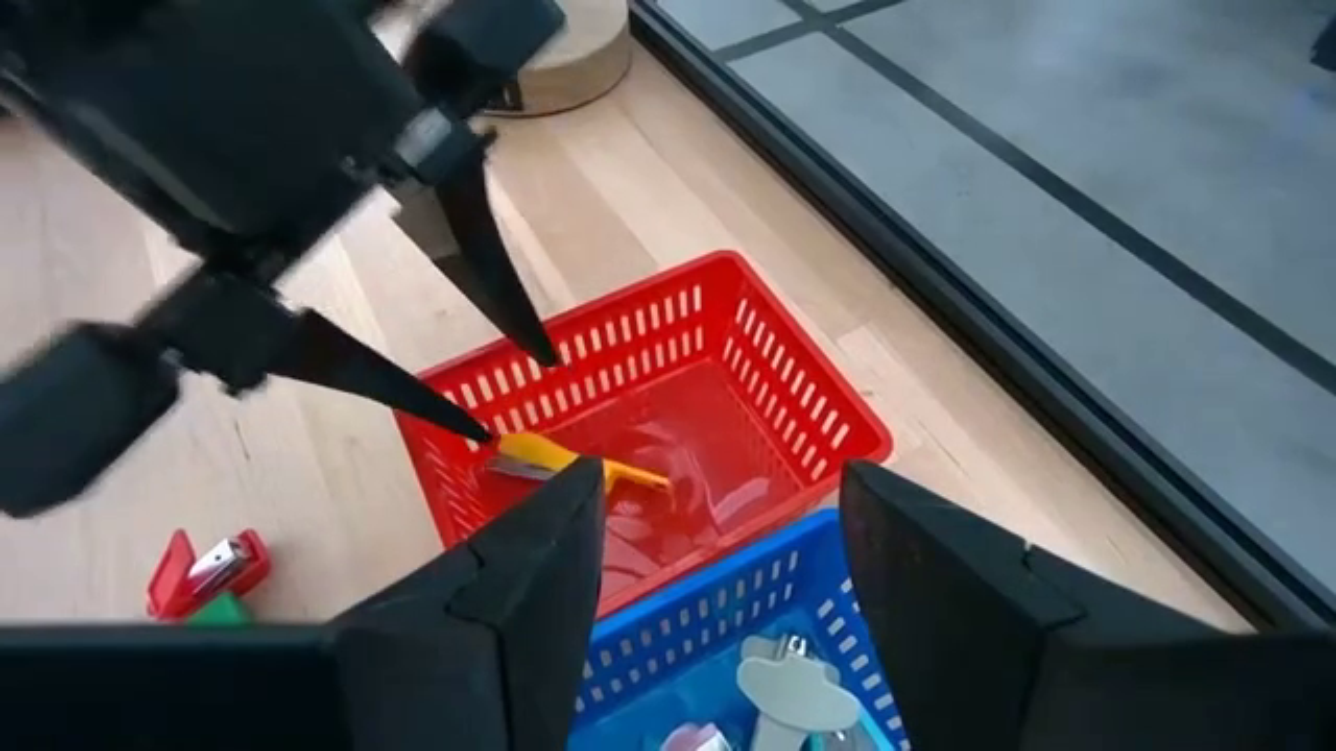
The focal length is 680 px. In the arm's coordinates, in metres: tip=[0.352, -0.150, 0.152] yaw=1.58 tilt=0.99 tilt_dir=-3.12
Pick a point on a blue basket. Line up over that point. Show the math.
Blue basket: at (777, 591)
Spot straight below the gripper: (701, 693)
Error right in the picture ≈ 0.028 m
Error up in the picture ≈ 0.030 m
Picture right, in the arm's axes = (cos(yaw), sin(yaw)) = (cos(1.58), sin(1.58)) = (-0.009, 1.000)
Picture up, in the arm's axes = (-sin(yaw), cos(yaw)) = (-1.000, -0.009)
Move = error right × picture right + error up × picture up = 0.028 × (-0.009, 1.000) + 0.030 × (-1.000, -0.009) = (-0.030, 0.028) m
Target = tip + move = (0.352, -0.150) + (-0.030, 0.028) = (0.322, -0.122) m
Length of the move = √((-0.030)² + 0.028²) = 0.041 m
Lined up before the move (within 0.02 m)? 0.041 ≥ 0.02, so no
